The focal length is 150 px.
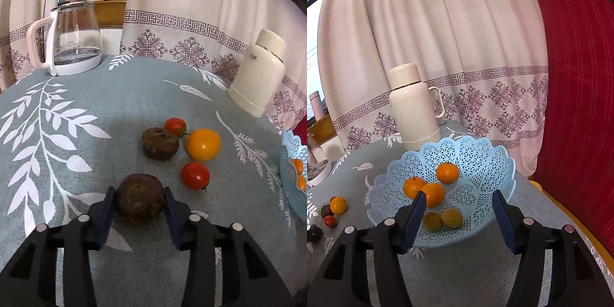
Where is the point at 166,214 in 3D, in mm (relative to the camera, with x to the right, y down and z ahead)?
(10, 46, 102)

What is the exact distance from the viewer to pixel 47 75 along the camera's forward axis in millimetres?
250

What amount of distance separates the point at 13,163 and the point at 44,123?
0.074 m

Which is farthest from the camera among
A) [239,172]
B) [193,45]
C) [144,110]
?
[193,45]

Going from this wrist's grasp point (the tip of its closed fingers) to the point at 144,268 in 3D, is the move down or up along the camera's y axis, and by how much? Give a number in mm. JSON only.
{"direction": "down", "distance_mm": 55}

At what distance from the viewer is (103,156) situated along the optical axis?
146mm

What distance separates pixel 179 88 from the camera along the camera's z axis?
10.92 inches

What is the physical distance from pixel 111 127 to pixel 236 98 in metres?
0.336

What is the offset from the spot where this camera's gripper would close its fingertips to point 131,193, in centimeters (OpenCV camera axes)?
(-0.2, -0.5, -2.1)

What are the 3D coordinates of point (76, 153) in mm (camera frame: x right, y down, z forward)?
(-82, -1, 140)

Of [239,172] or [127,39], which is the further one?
[127,39]

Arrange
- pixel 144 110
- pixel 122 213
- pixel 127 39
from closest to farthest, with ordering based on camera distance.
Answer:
1. pixel 122 213
2. pixel 144 110
3. pixel 127 39

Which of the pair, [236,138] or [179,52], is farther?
[179,52]

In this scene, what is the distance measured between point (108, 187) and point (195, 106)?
202 mm

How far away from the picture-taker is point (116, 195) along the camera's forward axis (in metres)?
0.111

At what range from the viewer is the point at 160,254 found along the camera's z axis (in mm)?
99

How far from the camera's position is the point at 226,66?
1.532 ft

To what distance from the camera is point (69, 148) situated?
0.142 meters

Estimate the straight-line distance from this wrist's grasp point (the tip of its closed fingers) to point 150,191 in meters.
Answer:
0.024

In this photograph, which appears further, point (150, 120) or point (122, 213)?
point (150, 120)

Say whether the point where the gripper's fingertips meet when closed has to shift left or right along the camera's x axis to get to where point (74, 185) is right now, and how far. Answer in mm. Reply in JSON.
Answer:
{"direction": "left", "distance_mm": 59}

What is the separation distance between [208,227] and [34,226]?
136 millimetres

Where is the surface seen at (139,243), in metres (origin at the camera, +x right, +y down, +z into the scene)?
(-0.010, 0.073, 0.102)

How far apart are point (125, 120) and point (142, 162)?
0.218ft

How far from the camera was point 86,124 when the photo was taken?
0.553 feet

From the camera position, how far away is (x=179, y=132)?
0.172 meters

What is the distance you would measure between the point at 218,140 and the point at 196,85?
0.217m
